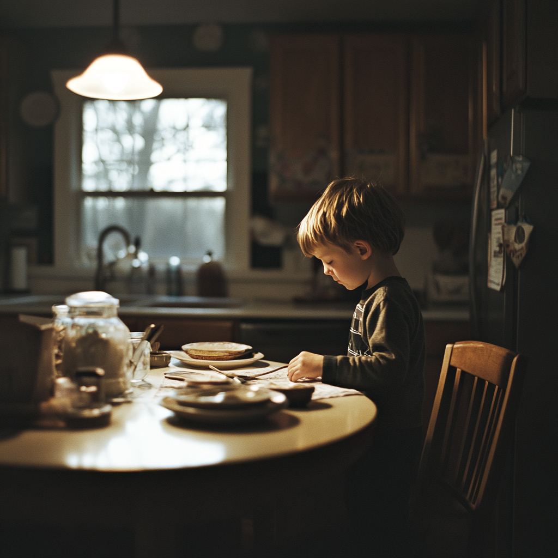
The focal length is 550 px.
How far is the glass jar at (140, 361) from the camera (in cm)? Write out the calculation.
Opposite edges: (138, 332), (135, 384)
True span ≈ 11.3 cm
Span in pixels = sqrt((138 - 135)^2 + (384 - 332)^2) = 52 px
Distance = focal length * true span / span in pixels = 550 * 11.3 / 52 = 119.5 cm
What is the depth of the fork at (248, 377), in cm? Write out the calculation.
Opposite edges: (209, 368), (287, 367)
True span ≈ 17.7 cm
Span in pixels = sqrt((287 - 209)^2 + (368 - 367)^2) = 78 px
Distance = focal length * true span / span in pixels = 550 * 17.7 / 78 = 124.8 cm
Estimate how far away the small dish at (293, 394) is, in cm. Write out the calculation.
Opposite edges: (265, 384), (314, 391)
True span ≈ 9.0 cm
Span in pixels = sqrt((314 - 265)^2 + (391 - 384)^2) = 49 px
Distance = focal length * true span / span in pixels = 550 * 9.0 / 49 = 101.0 cm
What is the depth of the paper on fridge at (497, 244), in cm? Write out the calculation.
Opposite edges: (498, 209), (495, 290)
True span ≈ 29.5 cm
Span in pixels = sqrt((498 - 495)^2 + (290 - 209)^2) = 81 px
Distance = focal length * true span / span in pixels = 550 * 29.5 / 81 = 200.3 cm
